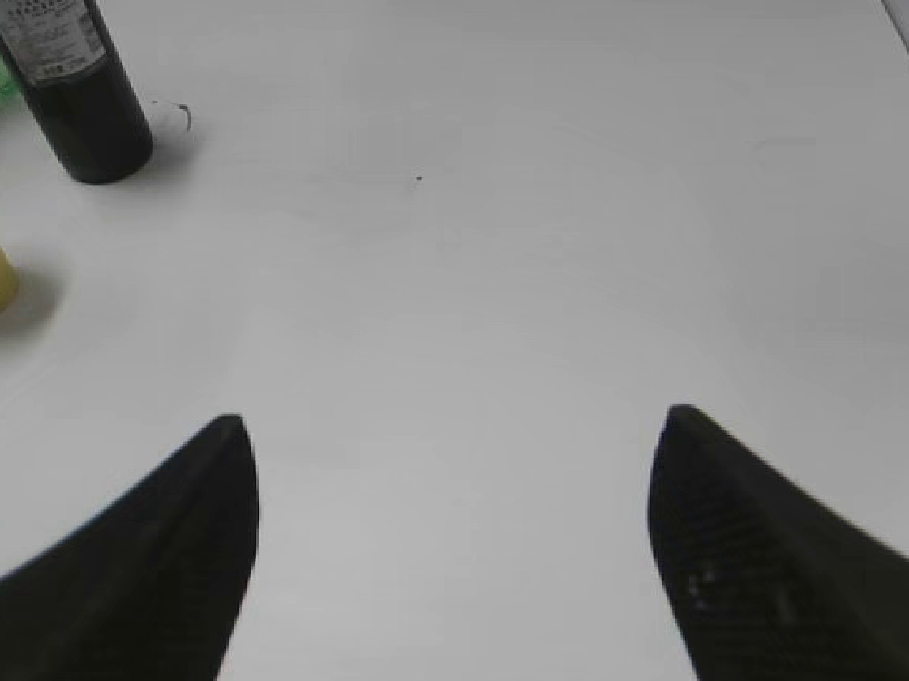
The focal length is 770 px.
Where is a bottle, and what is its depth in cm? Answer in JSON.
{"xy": [67, 67], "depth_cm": 43.3}
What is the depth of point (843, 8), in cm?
58.5
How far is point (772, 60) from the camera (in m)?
0.548
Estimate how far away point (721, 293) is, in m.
0.422
